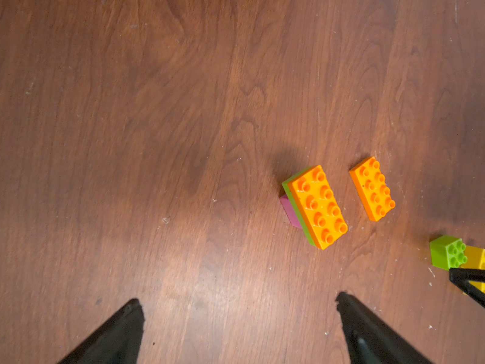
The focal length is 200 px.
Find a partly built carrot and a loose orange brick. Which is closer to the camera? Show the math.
Partly built carrot: at (319, 206), depth ≈ 17.7 cm
Loose orange brick: at (372, 188), depth ≈ 22.7 cm
Compare the depths: 17.7 < 22.7
Answer: partly built carrot
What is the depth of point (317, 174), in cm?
17.3
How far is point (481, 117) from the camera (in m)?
0.300
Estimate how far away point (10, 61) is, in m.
0.146
